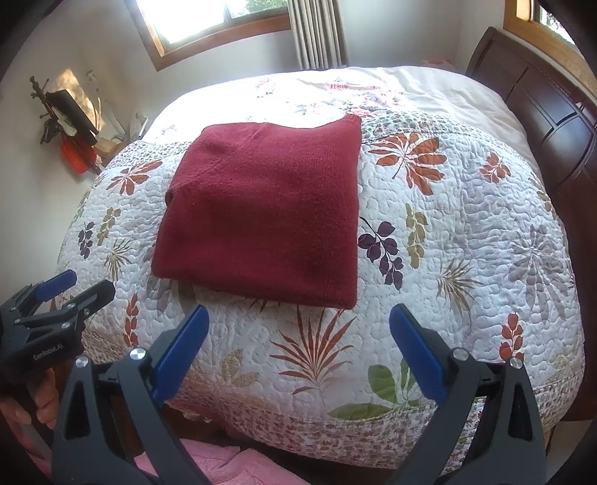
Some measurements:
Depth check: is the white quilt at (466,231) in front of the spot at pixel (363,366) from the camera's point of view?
Nope.
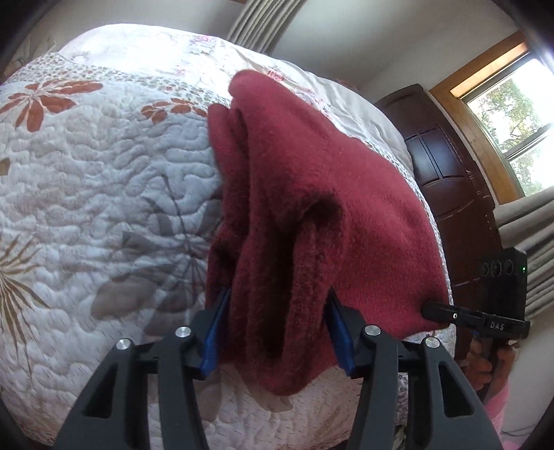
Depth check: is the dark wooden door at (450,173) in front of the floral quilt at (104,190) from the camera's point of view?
Nope.
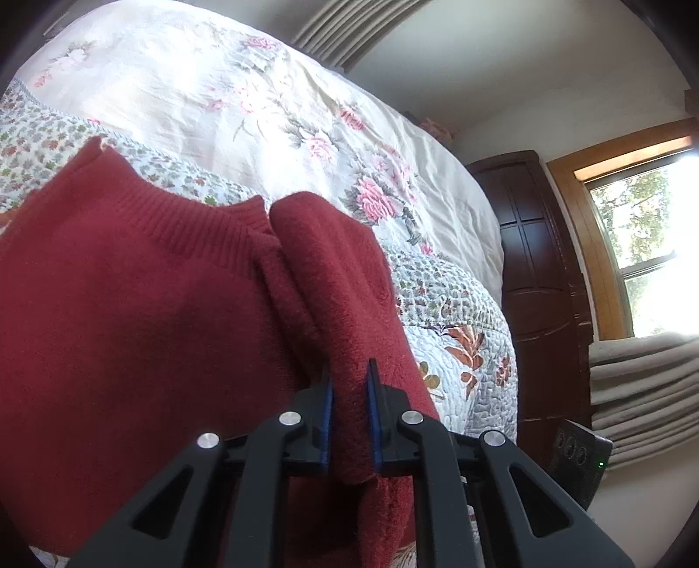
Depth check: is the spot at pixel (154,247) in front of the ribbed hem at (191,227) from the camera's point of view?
Yep.
